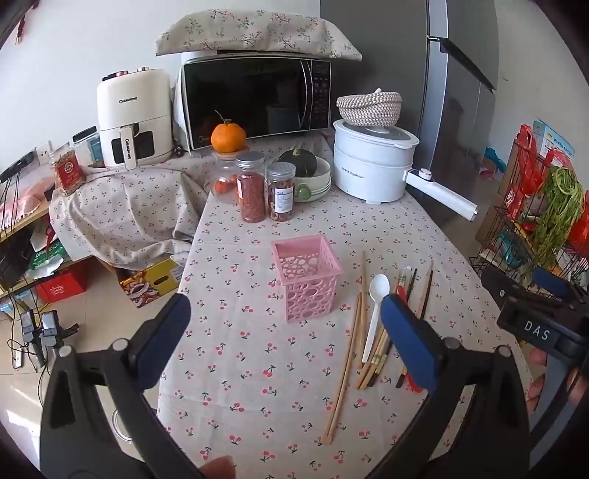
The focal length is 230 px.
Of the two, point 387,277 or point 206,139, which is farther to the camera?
point 206,139

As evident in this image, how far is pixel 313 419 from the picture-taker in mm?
197

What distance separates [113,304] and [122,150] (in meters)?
0.553

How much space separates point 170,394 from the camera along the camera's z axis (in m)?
0.208

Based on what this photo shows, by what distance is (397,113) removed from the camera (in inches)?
18.16

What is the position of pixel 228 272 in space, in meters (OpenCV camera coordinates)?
(-0.098, 0.072, 0.385)

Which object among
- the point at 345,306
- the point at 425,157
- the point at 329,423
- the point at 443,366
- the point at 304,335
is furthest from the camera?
the point at 425,157

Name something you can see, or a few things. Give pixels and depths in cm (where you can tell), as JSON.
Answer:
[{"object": "microwave", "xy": [254, 99], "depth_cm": 54.3}, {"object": "floral cloth", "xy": [254, 33]}, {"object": "orange", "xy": [228, 137], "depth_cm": 46.5}, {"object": "white air fryer", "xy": [134, 118], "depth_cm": 44.8}, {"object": "white electric pot", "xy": [372, 162], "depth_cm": 48.2}, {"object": "woven basket", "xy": [368, 107], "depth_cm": 45.6}]

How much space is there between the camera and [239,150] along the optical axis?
1.646 feet

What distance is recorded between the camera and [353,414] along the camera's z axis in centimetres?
19.8

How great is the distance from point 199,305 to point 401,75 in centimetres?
82.5

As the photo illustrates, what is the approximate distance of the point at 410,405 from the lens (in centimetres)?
19.2

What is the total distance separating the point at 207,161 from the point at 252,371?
0.550 metres

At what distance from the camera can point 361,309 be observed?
32.0cm

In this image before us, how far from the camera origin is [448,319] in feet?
0.942

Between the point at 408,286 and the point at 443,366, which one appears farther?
the point at 408,286

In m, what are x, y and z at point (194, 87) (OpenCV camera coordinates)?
(-0.222, -0.356, 0.446)

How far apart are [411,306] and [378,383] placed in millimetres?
148
